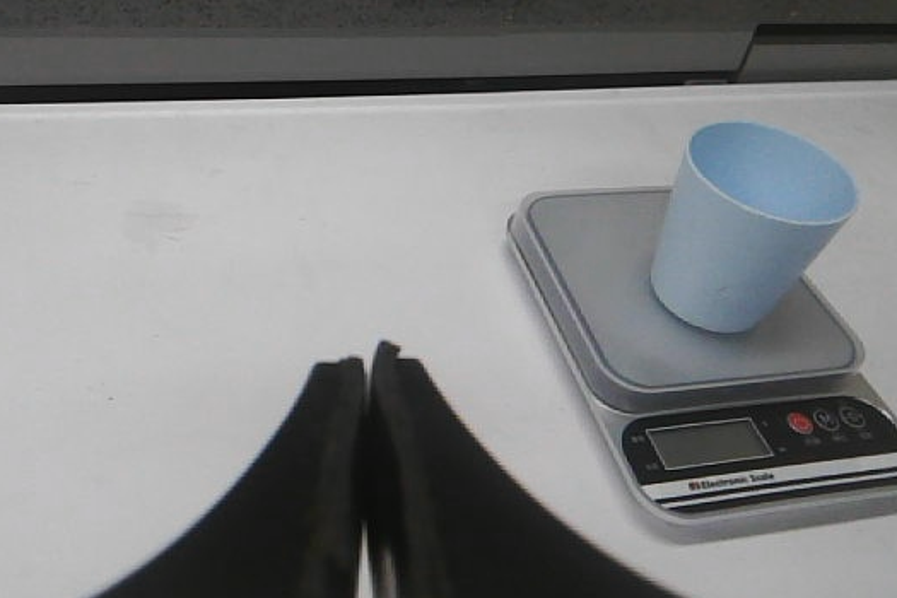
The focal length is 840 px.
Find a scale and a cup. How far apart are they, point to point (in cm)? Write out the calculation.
Scale: at (761, 421), depth ≈ 39.7 cm
Cup: at (737, 181), depth ≈ 41.2 cm
Difference across the image ≈ 11.2 cm
Depth difference = 41.2 - 39.7 = 1.5 cm
Straight-line distance = √(difference across the image² + depth difference²) = √(11.2² + 1.5²) = 11.3 cm
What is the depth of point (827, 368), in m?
0.405
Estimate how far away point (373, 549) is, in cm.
10.7
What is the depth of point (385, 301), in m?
0.451
